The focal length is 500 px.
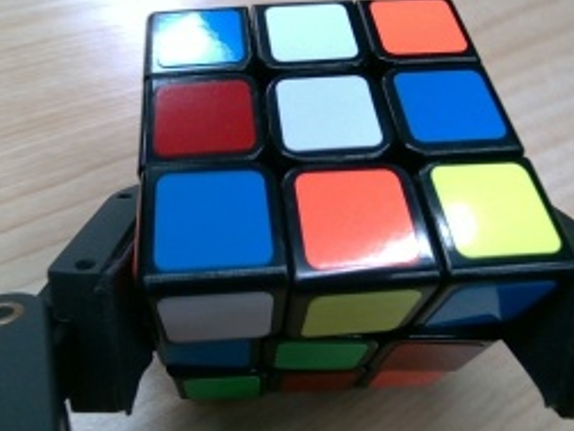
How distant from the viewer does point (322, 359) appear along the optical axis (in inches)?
3.17

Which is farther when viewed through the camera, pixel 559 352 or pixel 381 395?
pixel 381 395

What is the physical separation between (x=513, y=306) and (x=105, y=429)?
8.4cm

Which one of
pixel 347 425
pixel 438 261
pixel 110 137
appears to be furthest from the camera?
pixel 110 137

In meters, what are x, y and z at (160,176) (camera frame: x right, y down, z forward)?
(-0.017, -0.005, 0.064)

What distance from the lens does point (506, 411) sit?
110 millimetres

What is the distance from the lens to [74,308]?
6.5 centimetres

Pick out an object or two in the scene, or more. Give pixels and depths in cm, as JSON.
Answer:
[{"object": "scrambled puzzle cube", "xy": [333, 179], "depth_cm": 6.5}]

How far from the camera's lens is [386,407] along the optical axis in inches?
4.28

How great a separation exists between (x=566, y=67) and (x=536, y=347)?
13.1 centimetres

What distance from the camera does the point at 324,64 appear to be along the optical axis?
7.5cm

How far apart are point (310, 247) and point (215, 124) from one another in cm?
2.2

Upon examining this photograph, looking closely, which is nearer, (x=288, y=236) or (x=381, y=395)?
(x=288, y=236)

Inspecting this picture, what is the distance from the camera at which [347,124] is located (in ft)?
0.227

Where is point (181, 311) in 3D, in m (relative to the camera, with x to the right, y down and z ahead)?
(-0.013, 0.012, 0.062)

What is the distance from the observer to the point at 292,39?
0.078 m

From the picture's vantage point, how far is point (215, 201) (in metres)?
0.063

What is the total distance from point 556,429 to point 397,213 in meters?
0.078
